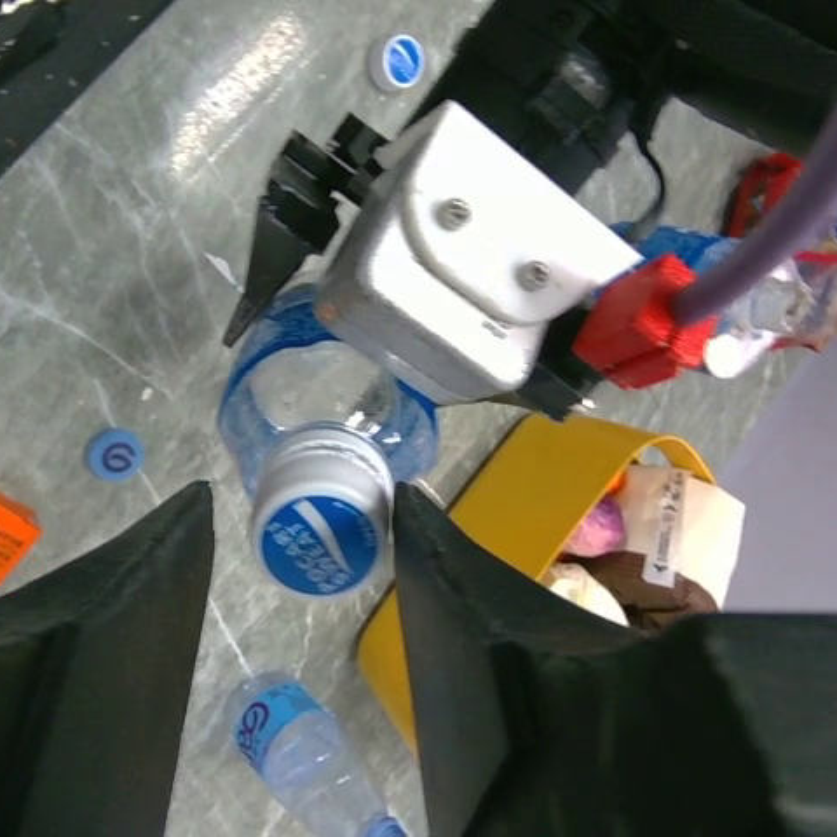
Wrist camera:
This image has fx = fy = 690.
Query: I want a half-size crop that excludes the blue cap at <115, 452>. Which half do I discard, right or left?
Result: left
Query: In a depth map where nearer surfaces are rendered brighter, which of the blue label at <318, 539> or the bottle at <290, 740> would appear darker?
Result: the bottle
Query: If a robot sorting these two by position mixed up its rule and ordered them right-to-left instead of left-to-right, which comes first, the blue cap at <115, 452> or the bottle at <290, 740>?
Result: the bottle
Query: With scissors working up from the picture's bottom, which of the bottle at <290, 740> or the blue cap at <115, 452> do they reach first?
Result: the bottle
